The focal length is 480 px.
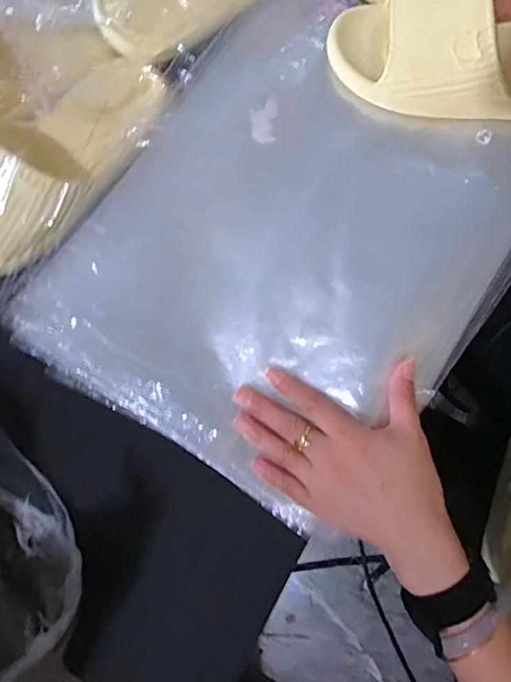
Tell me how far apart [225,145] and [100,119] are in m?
0.128

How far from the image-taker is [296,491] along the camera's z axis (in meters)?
0.365

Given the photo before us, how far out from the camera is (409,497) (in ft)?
1.104

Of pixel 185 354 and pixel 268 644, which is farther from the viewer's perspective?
pixel 268 644

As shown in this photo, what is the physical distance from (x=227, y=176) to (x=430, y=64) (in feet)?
0.597

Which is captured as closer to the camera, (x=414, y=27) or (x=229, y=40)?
(x=414, y=27)

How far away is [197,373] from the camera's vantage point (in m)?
0.384

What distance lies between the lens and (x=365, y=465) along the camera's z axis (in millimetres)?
343

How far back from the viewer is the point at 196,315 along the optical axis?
39.0cm

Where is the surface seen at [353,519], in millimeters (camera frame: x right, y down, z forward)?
(69, 120, 348)

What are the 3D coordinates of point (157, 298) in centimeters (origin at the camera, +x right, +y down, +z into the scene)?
(-7.6, -3.7, 38.7)

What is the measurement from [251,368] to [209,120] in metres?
0.208

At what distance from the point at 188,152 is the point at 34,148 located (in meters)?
0.134

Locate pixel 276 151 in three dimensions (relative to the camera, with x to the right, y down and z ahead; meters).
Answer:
(0.018, -0.163, 0.389)

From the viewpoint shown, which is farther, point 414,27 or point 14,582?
point 14,582

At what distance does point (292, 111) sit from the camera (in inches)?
15.52

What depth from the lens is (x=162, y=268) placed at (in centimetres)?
38.6

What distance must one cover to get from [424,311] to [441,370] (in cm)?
4.7

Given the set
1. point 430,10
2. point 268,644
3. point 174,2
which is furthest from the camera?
point 268,644

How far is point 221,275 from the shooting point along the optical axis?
0.391 m

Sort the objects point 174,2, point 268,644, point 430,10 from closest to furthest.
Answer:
point 430,10, point 174,2, point 268,644

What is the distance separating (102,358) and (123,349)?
1.5 centimetres

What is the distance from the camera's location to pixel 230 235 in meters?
0.387
